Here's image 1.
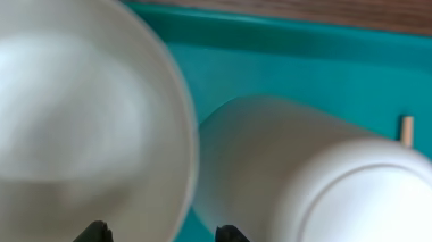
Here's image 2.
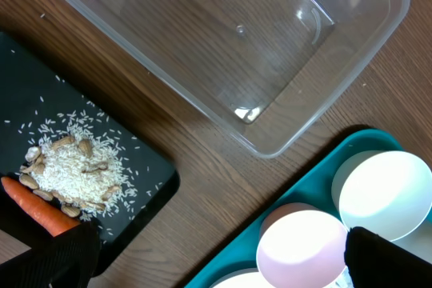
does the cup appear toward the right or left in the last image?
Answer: right
